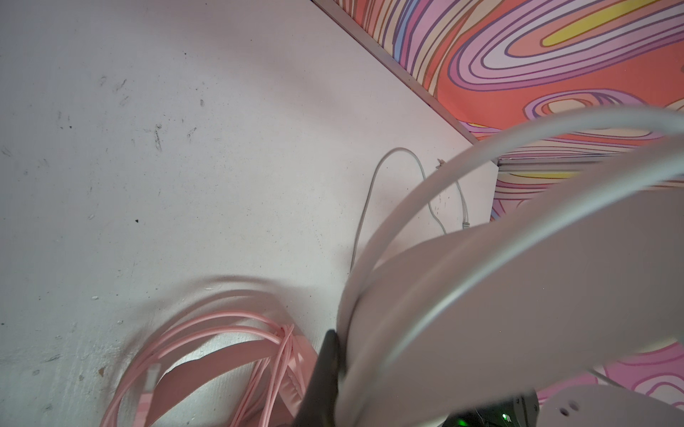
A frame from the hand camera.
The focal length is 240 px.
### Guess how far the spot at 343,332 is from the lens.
3.5 in

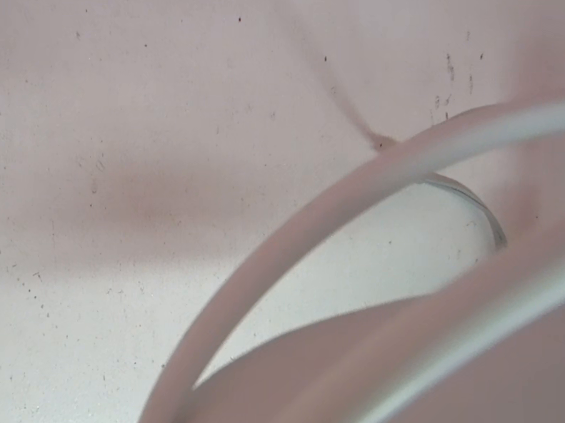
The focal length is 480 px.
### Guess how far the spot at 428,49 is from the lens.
15.0 in

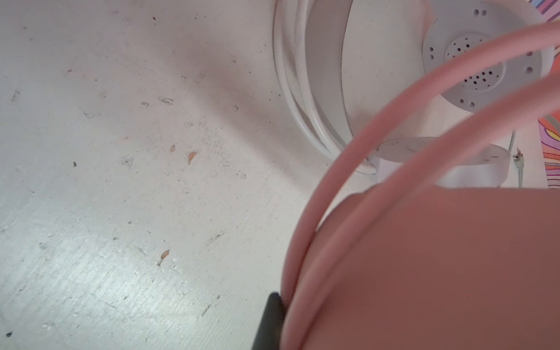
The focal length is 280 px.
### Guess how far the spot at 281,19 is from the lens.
7.2 in

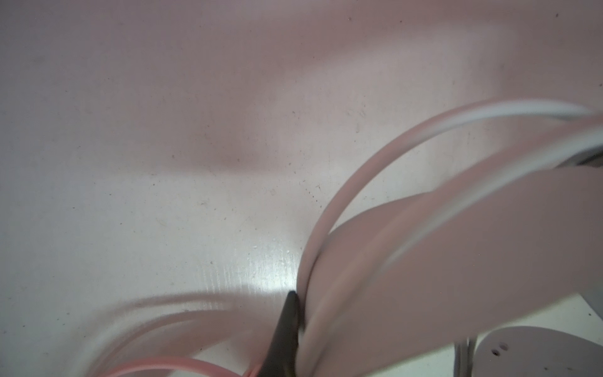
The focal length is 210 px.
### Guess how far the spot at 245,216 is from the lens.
5.8 in

